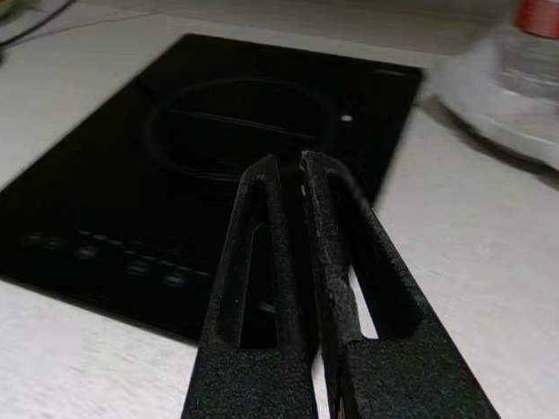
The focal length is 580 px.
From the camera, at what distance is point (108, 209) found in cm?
47.1

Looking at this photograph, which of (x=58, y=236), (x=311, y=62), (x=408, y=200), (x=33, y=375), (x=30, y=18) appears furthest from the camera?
(x=30, y=18)

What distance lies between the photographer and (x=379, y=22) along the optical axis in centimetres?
69.6

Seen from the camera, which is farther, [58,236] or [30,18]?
[30,18]

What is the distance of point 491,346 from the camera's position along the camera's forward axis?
1.244 feet

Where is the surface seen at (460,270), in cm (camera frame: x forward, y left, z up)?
(42.7, -13.1, -4.4)

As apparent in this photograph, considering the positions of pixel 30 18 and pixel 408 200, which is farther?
pixel 30 18

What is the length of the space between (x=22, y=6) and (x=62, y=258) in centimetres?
53.7

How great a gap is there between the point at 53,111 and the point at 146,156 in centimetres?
14.7

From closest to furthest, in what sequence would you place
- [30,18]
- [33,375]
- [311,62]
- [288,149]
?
[33,375] → [288,149] → [311,62] → [30,18]

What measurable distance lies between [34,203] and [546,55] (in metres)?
0.474

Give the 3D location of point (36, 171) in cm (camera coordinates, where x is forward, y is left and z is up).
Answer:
(51.1, 22.0, 3.5)

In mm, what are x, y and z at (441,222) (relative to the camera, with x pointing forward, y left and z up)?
(467, -129, -10)

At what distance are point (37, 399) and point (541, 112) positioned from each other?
0.475 metres

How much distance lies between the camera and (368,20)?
0.699m

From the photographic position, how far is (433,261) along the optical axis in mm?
435

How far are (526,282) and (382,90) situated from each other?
10.75 inches

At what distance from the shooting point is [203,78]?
2.095 ft

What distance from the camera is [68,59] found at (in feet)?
2.252

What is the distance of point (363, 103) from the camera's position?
597mm

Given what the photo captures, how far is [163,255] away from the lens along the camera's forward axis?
432 millimetres

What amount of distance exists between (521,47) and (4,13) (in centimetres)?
66.1

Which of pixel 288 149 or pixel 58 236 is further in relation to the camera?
pixel 288 149
